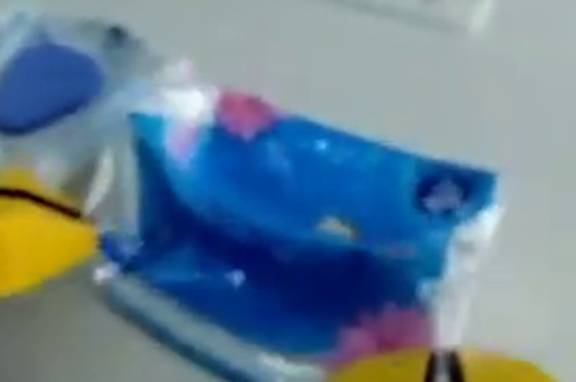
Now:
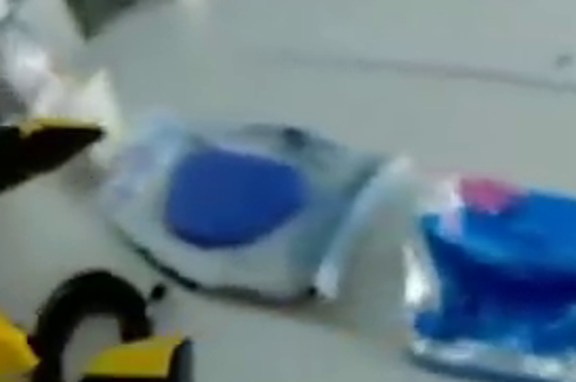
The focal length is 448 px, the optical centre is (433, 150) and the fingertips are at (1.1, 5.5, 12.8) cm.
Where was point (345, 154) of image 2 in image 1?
[142, 54]
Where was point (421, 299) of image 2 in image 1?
[122, 217]
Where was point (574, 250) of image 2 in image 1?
[322, 203]
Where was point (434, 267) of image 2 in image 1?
[136, 180]
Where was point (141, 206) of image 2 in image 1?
out of view
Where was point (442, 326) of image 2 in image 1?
[135, 257]
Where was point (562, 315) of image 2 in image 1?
[282, 289]
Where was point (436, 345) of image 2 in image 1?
[121, 278]
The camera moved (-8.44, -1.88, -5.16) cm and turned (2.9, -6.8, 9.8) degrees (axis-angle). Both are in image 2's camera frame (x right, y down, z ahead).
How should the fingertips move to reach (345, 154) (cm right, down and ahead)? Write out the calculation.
Match in image 1: (142, 54)
Lens distortion: too large to triangulate
Depth ≈ 28.3 cm
Right of the camera = (x - centre x) * depth / focal length = (345 - 433) * 28.3 / 448 = -5.6 cm
Down from the camera = (y - centre y) * depth / focal length = (154 - 150) * 28.3 / 448 = 0.3 cm
From the fingertips = (right, down, depth) - fingertips = (-5.6, 0.3, 28.3) - (1.1, 5.5, 12.8) = (-6.7, -5.2, 15.5) cm
Between the fingers? no
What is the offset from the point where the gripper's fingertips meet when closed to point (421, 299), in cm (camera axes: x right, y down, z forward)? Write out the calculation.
Match in image 1: (122, 217)
Lens distortion: too large to triangulate
Depth ≈ 18.9 cm
Right of the camera ≈ -0.5 cm
Down from the camera ≈ 6.6 cm
From the fingertips = (right, down, depth) - fingertips = (-0.5, 6.6, 18.9) - (1.1, 5.5, 12.8) = (-1.6, 1.1, 6.1) cm
Between the fingers? no
